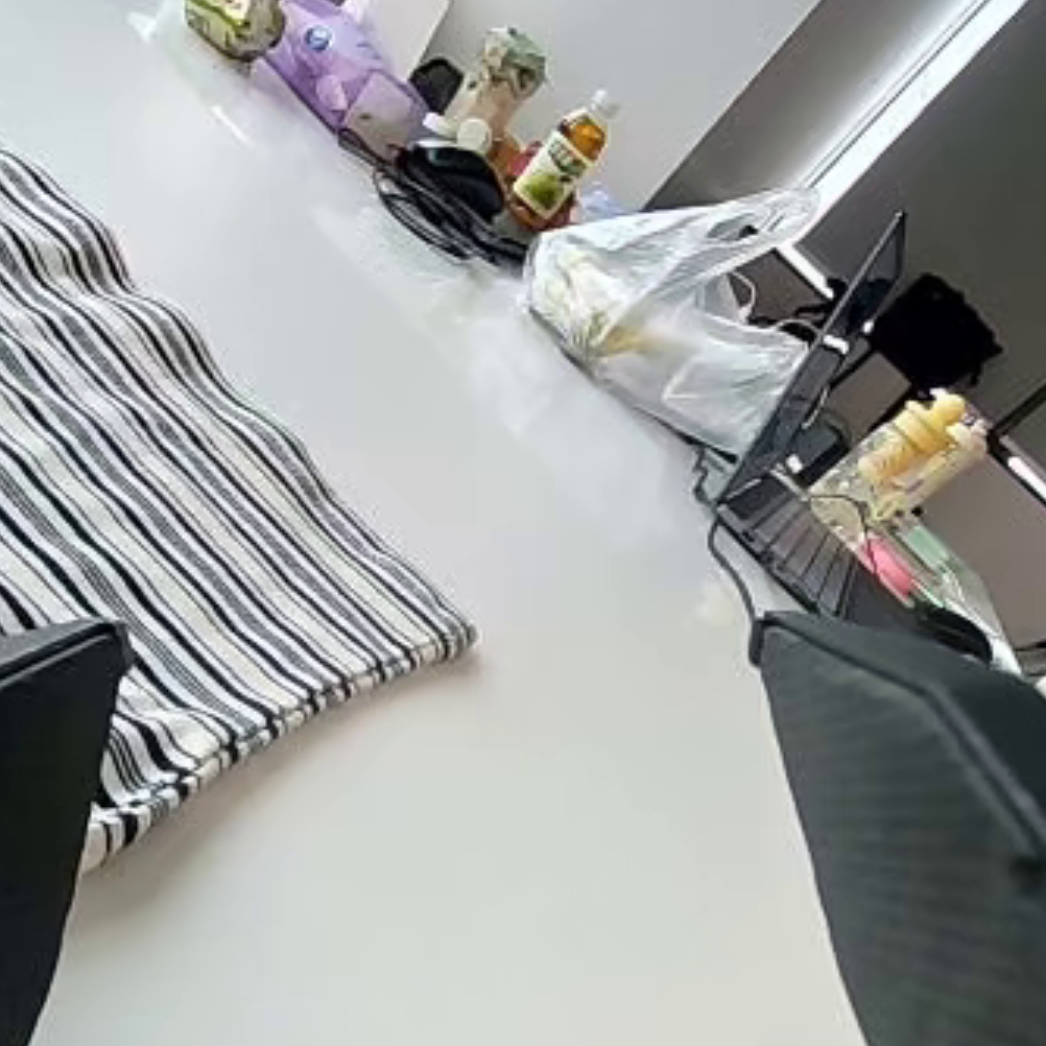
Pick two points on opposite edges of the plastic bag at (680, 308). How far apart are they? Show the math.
Real size ~ 18.8 cm
Edges: (664, 213), (702, 438)
Size in the image = sqrt((702 - 664)**2 + (438 - 213)**2) = 228 px
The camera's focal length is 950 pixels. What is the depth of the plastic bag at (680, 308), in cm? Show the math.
Depth = focal length * real size / size in the image = 950 * 18.8 / 228 = 78.3 cm
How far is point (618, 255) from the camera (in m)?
0.80
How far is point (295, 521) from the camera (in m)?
0.31
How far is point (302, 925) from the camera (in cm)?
20.1
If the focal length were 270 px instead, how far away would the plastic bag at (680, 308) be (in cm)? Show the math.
Depth = focal length * real size / size in the image = 270 * 18.8 / 228 = 22.3 cm
